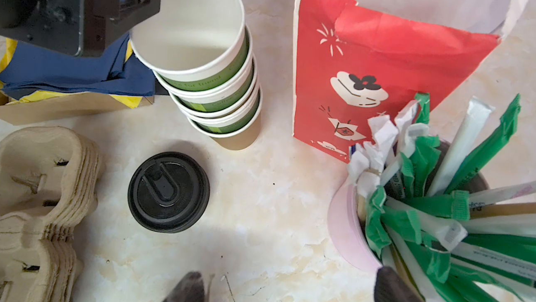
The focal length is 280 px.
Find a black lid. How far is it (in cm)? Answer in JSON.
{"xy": [168, 189], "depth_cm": 32.3}
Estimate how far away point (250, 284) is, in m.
0.324
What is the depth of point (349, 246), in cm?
32.8
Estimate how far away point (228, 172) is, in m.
0.372
